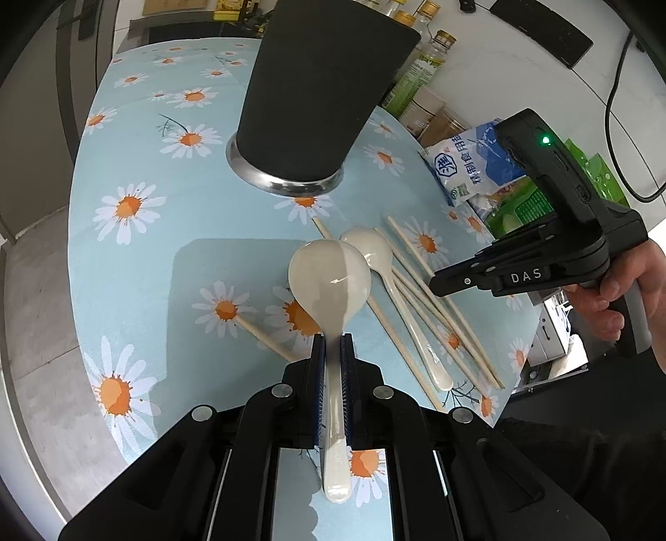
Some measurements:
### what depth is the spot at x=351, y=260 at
Roughly 127 mm

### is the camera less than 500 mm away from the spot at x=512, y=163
Yes

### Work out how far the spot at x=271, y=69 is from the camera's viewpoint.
Roughly 127 mm

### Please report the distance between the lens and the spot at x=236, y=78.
Roughly 283 mm

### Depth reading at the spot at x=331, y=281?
Roughly 123 mm

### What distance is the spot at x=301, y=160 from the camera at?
Roughly 188 mm

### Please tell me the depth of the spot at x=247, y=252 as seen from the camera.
Roughly 171 mm

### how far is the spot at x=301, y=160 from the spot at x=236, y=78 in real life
Roughly 264 mm

